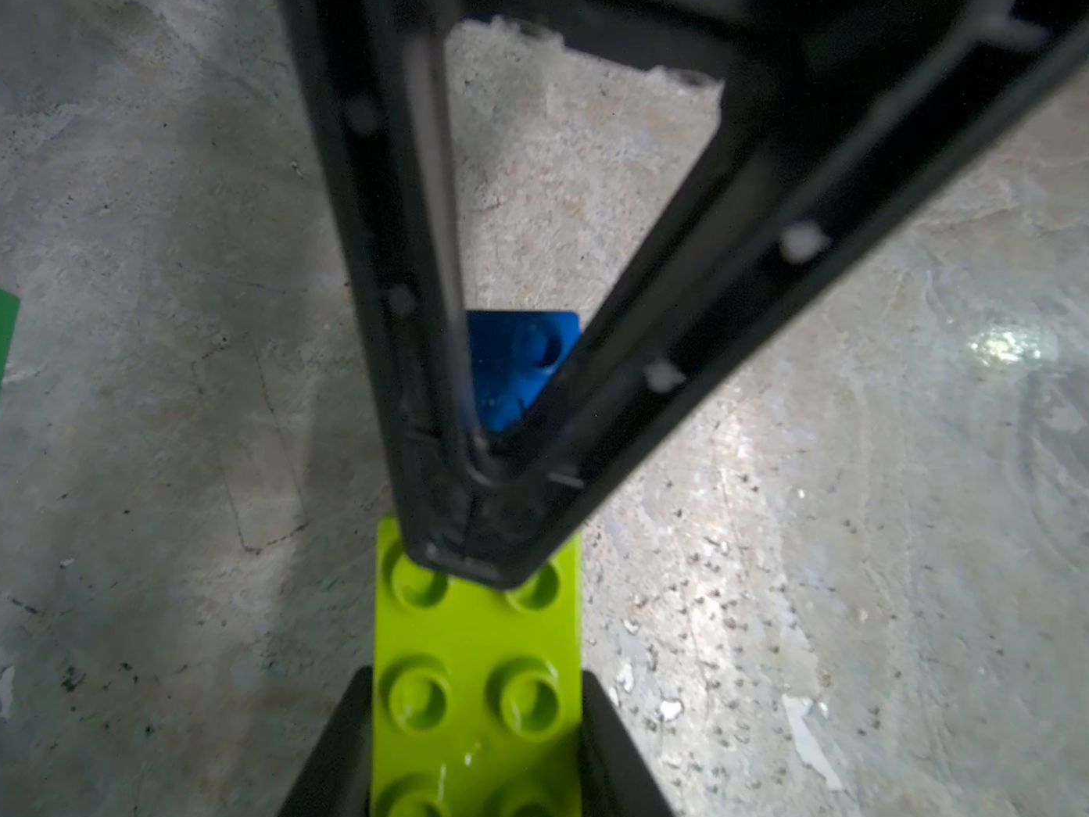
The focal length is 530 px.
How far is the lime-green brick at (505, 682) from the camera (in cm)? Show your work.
Actual size: about 3.1 cm
Edge pixels: (374, 682), (580, 682)
Size in pixels = 580 - 374 = 206 px
Distance = focal length * actual size / size in pixels = 530 * 3.1 / 206 = 8.0 cm
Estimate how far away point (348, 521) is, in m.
0.142
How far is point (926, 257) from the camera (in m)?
0.153
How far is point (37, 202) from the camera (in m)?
0.164
